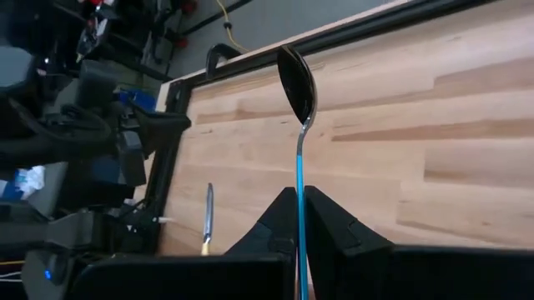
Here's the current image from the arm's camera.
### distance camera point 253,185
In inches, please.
That's 17 in.

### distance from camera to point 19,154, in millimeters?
Roughly 274 mm.

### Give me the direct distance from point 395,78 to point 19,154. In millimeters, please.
About 416 mm apart.

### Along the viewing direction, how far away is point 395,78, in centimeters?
Looks like 32 cm.

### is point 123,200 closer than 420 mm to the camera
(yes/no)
no

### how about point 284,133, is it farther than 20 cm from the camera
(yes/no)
yes

